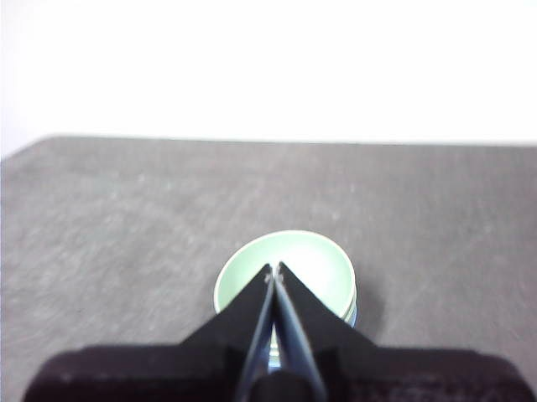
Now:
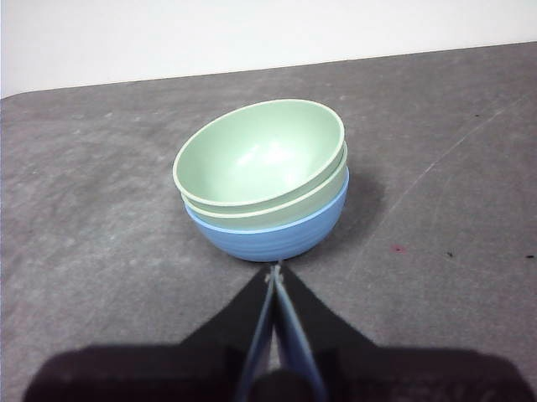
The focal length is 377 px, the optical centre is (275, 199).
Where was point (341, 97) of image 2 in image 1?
[352, 189]
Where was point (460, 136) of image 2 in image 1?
[452, 253]
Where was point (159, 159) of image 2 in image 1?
[189, 241]
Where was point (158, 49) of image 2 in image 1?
[188, 115]
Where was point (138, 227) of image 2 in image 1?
[173, 318]
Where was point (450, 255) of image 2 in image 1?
hidden
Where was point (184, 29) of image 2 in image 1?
[213, 102]
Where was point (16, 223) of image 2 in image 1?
[66, 299]
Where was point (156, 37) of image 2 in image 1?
[187, 105]
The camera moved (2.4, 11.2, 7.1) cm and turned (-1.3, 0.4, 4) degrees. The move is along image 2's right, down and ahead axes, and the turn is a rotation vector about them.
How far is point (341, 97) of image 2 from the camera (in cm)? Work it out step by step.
In image 1: (352, 189)
Lens distortion: small
Without the rotation = (352, 189) rotated by (1.3, -0.4, -4) degrees = (348, 175)
Parallax in y = 175 − 97 = 78 px
Pixels from centre = 175 − 199 = -24 px
Depth = (focal length × move down − pixels from centre × move ahead) ÷ parallax = (377 × 11.2 − (-24) × 7.1) ÷ 78 = (4222.4 − (-170.4)) ÷ 78 = 4392.8 ÷ 78 = 56.3 cm
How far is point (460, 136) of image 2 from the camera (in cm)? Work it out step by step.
In image 1: (452, 253)
Lens distortion: small
Without the rotation = (452, 253) rotated by (1.3, -0.4, -4) degrees = (451, 232)
Parallax in y = 232 − 136 = 96 px
Pixels from centre = 232 − 199 = 33 px
Depth = (focal length × move down − pixels from centre × move ahead) ÷ parallax = (377 × 11.2 − 33 × 7.1) ÷ 96 = (4222.4 − 234.3) ÷ 96 = 3988.1 ÷ 96 = 41.5 cm
